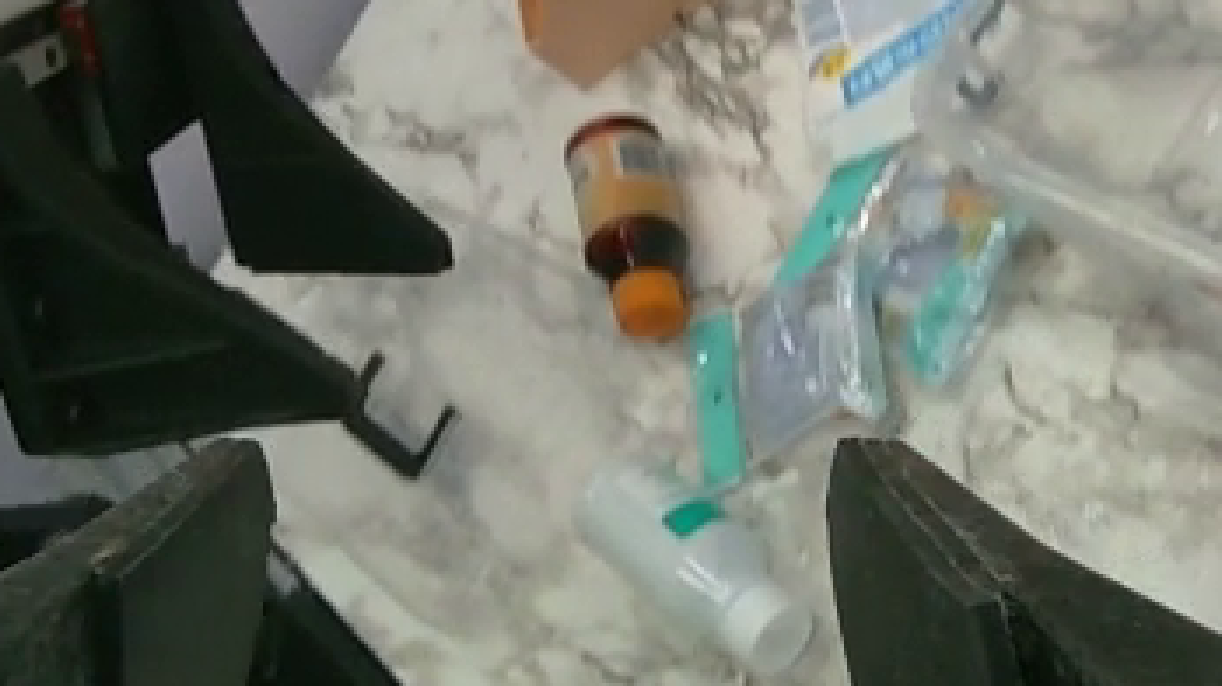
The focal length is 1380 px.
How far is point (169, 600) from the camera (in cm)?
11.2
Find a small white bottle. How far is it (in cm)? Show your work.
Pixel: (695, 561)
Edges: (663, 612), (730, 518)
Size in pixels = sqrt((730 - 663)**2 + (612 - 518)**2) = 115 px
True size ~ 4.2 cm
Distance = focal length * true size / size in pixels = 1380 * 4.2 / 115 = 50.4 cm
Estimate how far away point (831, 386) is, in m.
0.505
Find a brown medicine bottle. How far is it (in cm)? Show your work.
Pixel: (618, 159)
Edges: (581, 238), (680, 218)
Size in pixels = sqrt((680 - 581)**2 + (238 - 218)**2) = 101 px
True size ~ 4.3 cm
Distance = focal length * true size / size in pixels = 1380 * 4.3 / 101 = 58.8 cm
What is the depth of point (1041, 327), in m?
0.482
